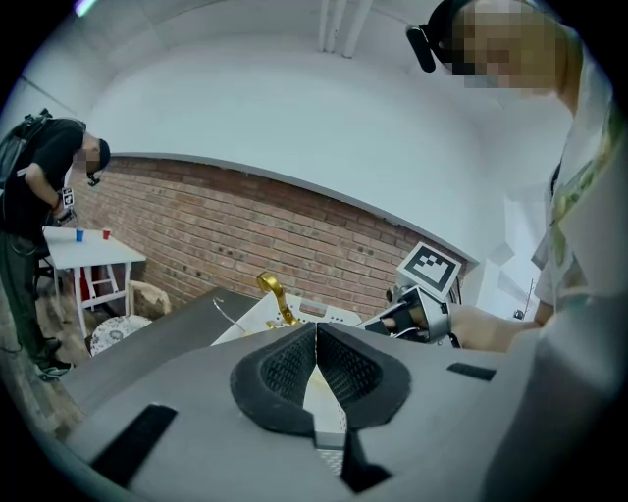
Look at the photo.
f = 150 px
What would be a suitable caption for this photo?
Two people wearing head-mounted devices work with hand-held equipment in a room with a partly brick wall.
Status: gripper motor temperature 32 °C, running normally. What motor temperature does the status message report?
The gripper motor temperature is reported as 32 °C.
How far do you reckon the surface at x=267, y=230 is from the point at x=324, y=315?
22.4 in
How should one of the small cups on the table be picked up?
Grip its sides gently, keeping it upright.
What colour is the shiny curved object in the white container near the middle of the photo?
It is gold.
